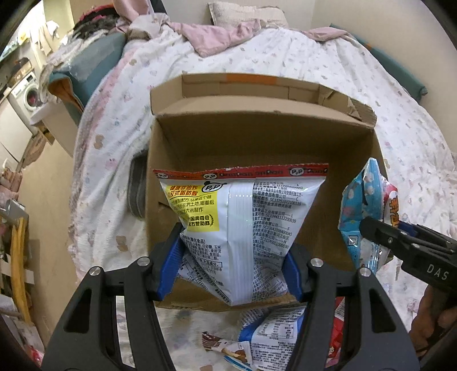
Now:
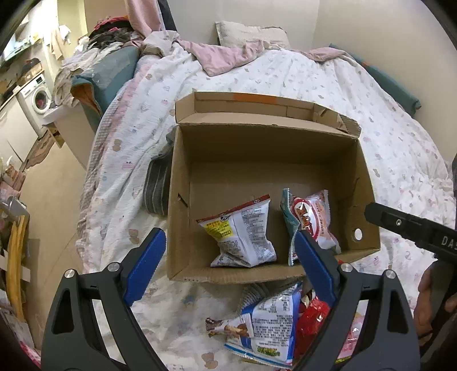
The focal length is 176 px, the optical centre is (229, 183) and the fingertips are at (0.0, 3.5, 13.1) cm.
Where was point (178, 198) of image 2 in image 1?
[159, 207]
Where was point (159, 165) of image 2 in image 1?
[142, 164]
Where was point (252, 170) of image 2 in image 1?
[249, 164]
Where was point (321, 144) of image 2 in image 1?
[332, 133]
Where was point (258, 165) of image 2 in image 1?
[257, 158]
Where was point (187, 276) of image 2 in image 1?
[175, 302]
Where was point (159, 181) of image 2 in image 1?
[142, 181]
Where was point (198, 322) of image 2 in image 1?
[194, 335]
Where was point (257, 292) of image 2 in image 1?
[258, 310]
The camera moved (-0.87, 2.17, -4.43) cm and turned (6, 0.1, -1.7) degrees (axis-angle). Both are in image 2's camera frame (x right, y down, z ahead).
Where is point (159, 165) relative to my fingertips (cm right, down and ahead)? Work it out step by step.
Match in image 1: (142, 164)
Lens distortion: too large to triangulate
Depth by eye ≈ 27.9 cm
Right of the camera ≈ -11.7 cm
Down from the camera ≈ -2.9 cm
Offset = (right, down, depth) − fingertips = (-11.7, -2.9, 27.9) − (0.0, 3.5, 13.1) = (-11.7, -6.4, 14.8) cm
Would the fingertips close on that exact spot? no
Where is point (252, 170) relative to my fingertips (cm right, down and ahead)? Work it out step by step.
Match in image 1: (249, 164)
Lens distortion: small
Without the rotation = (249, 164) rotated by (-6, -0.1, 1.7) degrees = (249, 183)
Shift in y = 183 − 170 = 13 px
Pixels from centre = 183 − 183 = 0 px
Depth = (focal length × move down − pixels from centre × move ahead) / shift = (176 × 2.17 − 0 × (-4.43)) / 13 = (381.92 − 0) / 13 = 381.92 / 13 = 29.4 cm
Right of the camera = (x − centre x) × depth / focal length = (252 − 229) × 29.4 / 176 = 3.8 cm
Down from the camera = (y − centre y) × depth / focal length = (170 − 183) × 29.4 / 176 = -2.2 cm
Offset = (right, down, depth) − fingertips = (3.8, -2.2, 29.4) − (0.0, 3.5, 13.1) = (3.8, -5.7, 16.3) cm
Would the fingertips close on that exact spot? no
